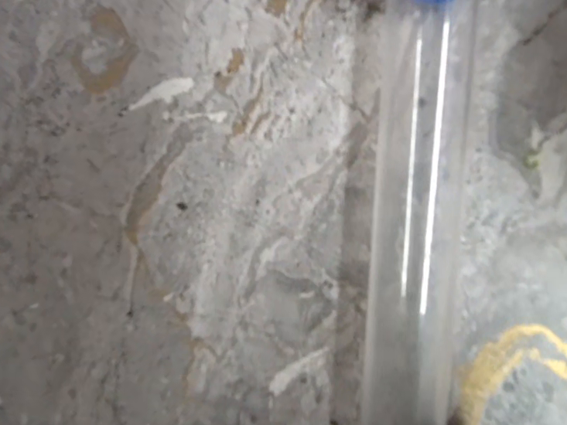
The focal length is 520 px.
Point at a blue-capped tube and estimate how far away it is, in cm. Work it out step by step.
Location: (418, 179)
Edge pixels: (371, 225), (457, 232)
Span in pixels = sqrt((457 - 371)**2 + (232 - 225)**2) = 86 px
Real span ~ 1.5 cm
Depth = focal length * real span / span in pixels = 520 * 1.5 / 86 = 9.1 cm
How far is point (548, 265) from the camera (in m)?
0.093
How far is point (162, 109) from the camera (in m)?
0.097
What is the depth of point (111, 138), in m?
0.098
